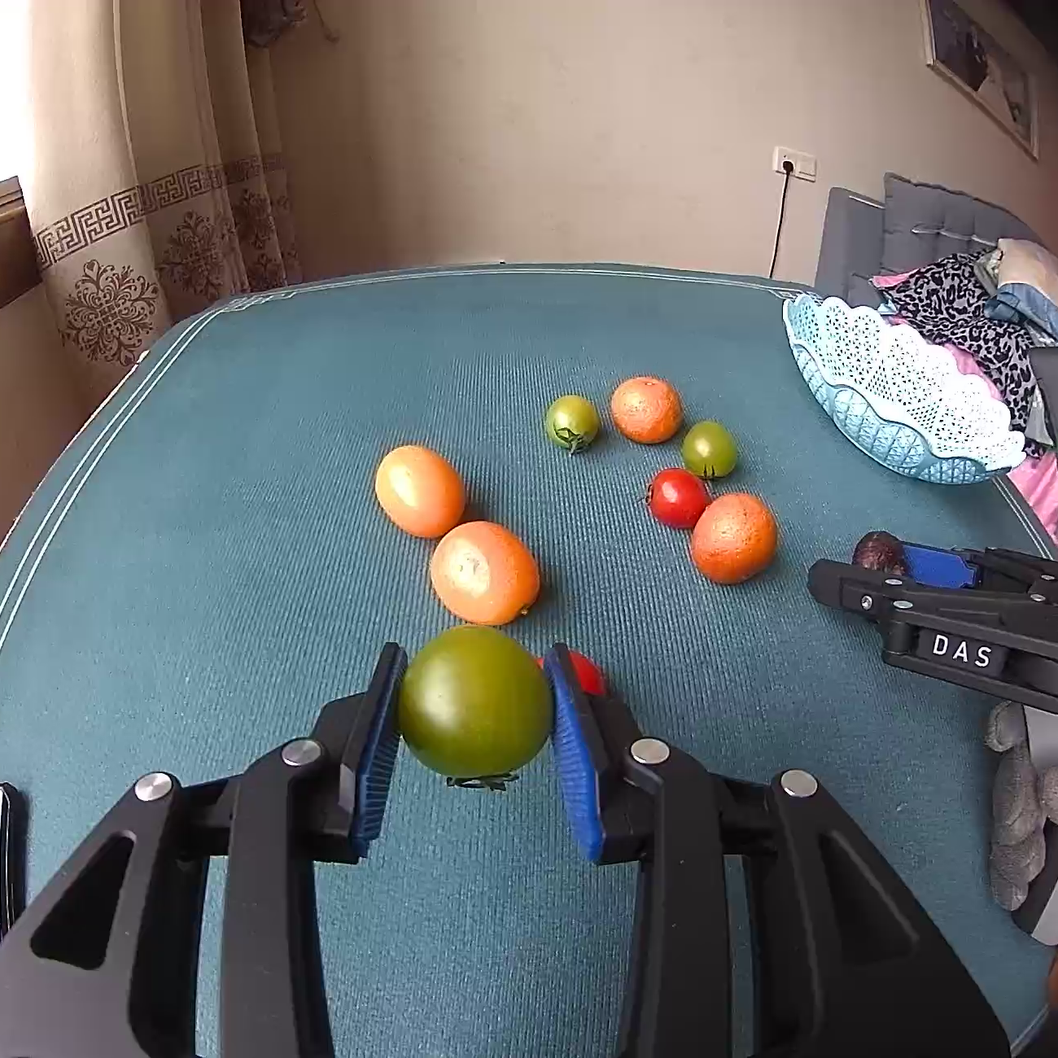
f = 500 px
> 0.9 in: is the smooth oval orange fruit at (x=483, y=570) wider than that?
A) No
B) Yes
B) Yes
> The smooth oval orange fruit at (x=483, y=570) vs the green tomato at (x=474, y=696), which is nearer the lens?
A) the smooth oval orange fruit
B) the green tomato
B) the green tomato
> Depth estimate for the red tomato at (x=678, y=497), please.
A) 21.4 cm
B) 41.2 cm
A) 21.4 cm
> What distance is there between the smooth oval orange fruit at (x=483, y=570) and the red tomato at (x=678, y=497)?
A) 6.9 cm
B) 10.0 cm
B) 10.0 cm
